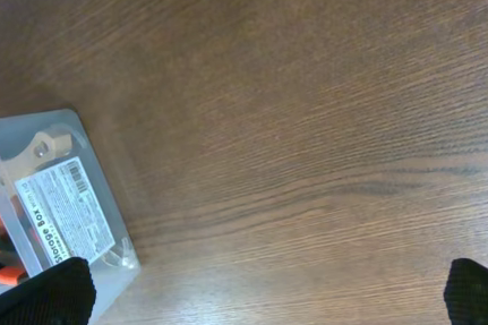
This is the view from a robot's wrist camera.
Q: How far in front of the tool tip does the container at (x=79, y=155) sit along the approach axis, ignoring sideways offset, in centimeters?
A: 20.0cm
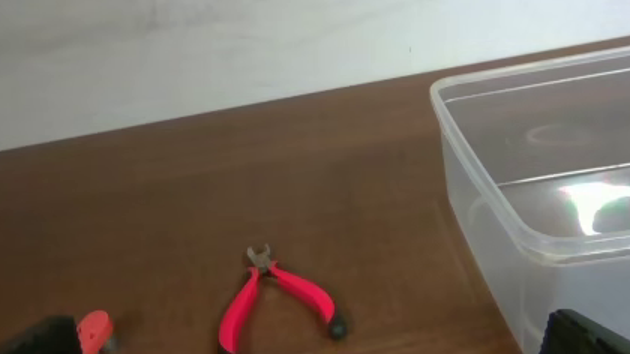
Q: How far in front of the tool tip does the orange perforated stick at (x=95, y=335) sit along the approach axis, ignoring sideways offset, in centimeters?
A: 16.0cm
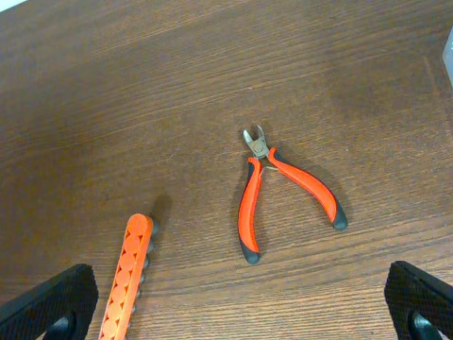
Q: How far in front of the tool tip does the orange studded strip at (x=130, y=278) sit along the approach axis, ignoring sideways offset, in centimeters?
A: 11.0cm
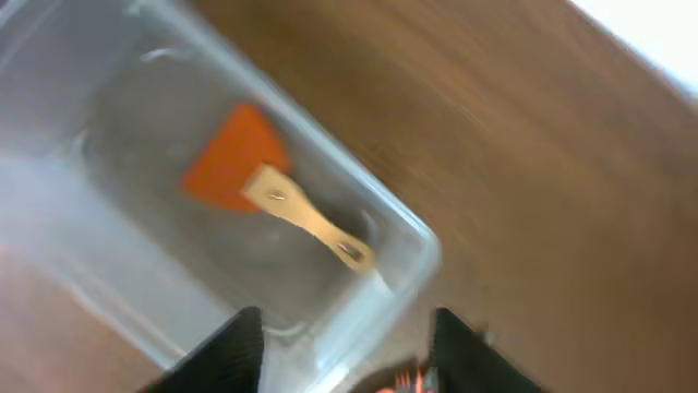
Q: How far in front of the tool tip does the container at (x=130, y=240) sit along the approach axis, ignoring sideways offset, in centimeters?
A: 20.5cm
